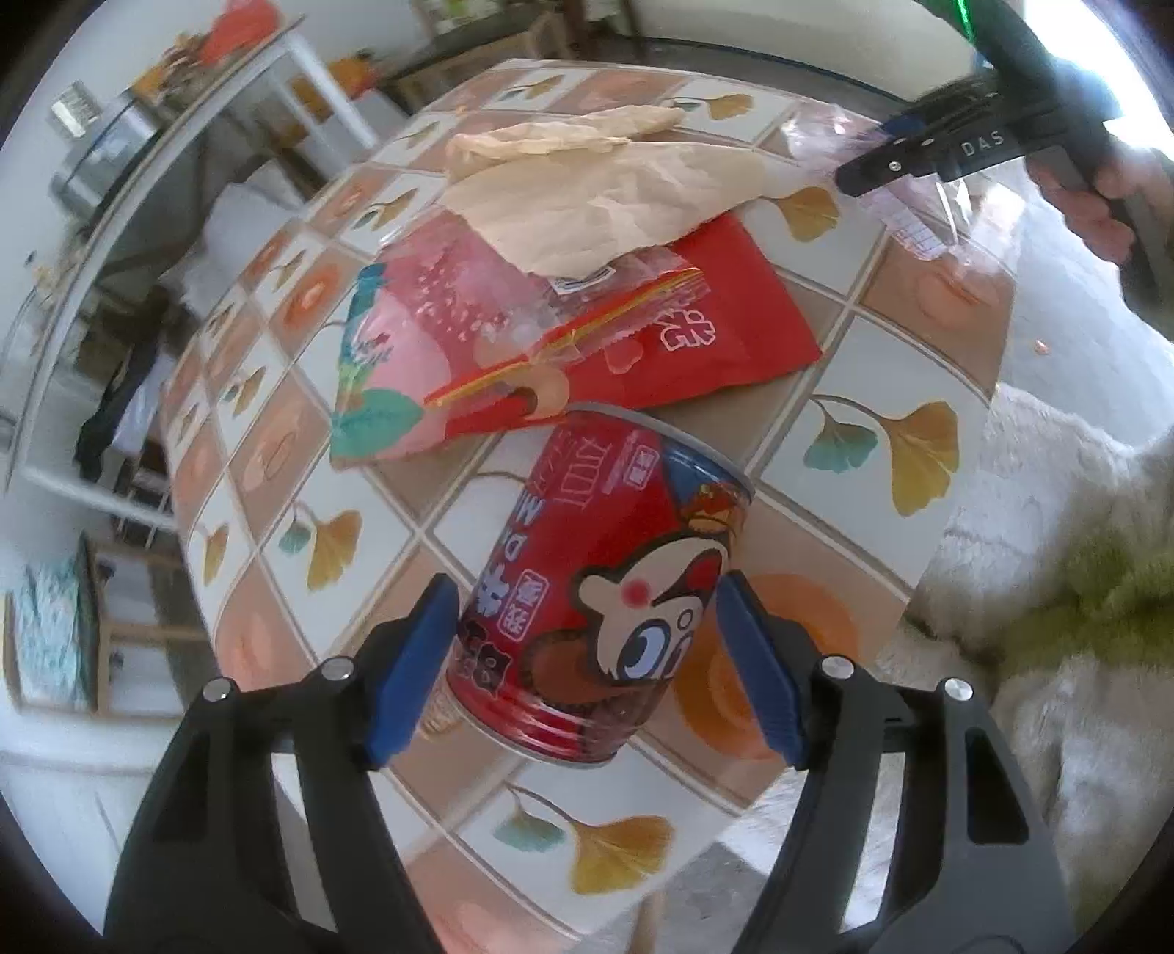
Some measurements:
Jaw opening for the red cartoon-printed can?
About 2.0 inches
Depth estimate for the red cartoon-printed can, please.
About 3.6 inches
